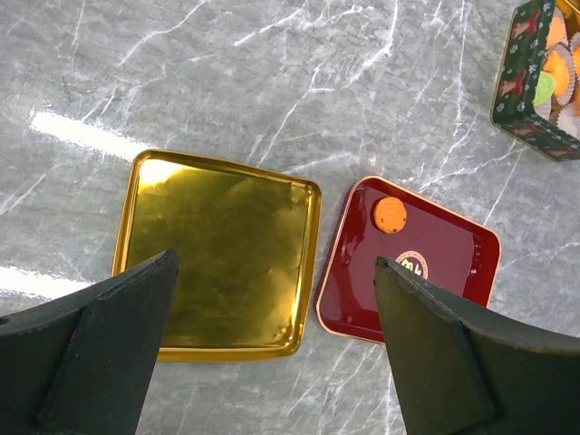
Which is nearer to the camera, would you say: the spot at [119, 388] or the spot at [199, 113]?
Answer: I'd say the spot at [119, 388].
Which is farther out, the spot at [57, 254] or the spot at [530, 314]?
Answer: Probably the spot at [530, 314].
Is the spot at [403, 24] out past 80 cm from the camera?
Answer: no
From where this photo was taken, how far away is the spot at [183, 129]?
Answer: Roughly 31.1 cm.
